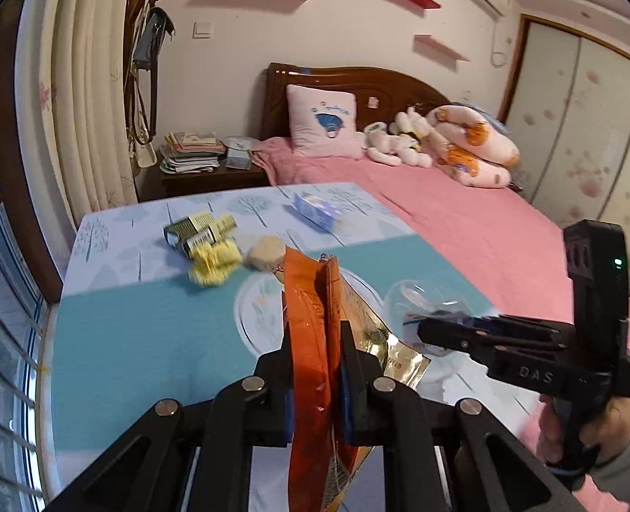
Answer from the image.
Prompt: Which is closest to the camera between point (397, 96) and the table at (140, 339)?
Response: the table at (140, 339)

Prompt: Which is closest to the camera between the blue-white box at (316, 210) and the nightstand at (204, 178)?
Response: the blue-white box

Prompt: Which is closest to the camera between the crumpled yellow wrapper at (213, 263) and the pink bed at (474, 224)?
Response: the crumpled yellow wrapper

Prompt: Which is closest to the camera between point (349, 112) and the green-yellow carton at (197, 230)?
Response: the green-yellow carton at (197, 230)

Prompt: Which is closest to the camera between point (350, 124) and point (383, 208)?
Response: point (383, 208)

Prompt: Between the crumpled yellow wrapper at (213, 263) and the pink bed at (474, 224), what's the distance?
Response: 1.075 m

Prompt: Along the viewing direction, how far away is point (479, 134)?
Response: 1.344 m

